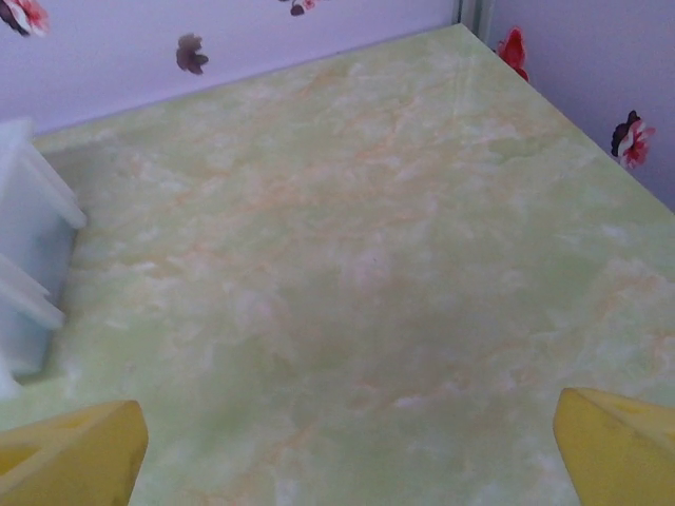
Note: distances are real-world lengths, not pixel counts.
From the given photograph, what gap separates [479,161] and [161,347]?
260 millimetres

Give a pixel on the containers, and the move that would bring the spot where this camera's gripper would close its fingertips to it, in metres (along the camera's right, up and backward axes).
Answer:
[32,242], offset (-0.201, 0.043, -0.170)

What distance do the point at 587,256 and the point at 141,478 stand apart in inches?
11.15

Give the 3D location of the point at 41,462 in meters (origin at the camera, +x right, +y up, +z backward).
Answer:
(-0.048, -0.033, -0.065)

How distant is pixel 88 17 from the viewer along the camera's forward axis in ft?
1.255

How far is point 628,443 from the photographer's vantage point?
2.77 inches

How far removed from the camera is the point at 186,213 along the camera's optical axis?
31.9cm

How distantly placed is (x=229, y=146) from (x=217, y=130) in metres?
0.030

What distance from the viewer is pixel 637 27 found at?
296mm

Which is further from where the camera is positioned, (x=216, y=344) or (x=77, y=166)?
(x=77, y=166)

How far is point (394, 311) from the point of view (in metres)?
0.247

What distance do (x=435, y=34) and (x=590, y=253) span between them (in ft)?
1.007

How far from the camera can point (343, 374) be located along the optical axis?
0.747 feet

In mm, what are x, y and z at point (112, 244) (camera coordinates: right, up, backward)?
(-173, 7, -309)

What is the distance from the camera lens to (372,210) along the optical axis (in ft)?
0.979

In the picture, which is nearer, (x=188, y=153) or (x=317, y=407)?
(x=317, y=407)

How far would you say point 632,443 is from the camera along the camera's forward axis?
0.227 feet

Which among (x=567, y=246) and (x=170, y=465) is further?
(x=567, y=246)
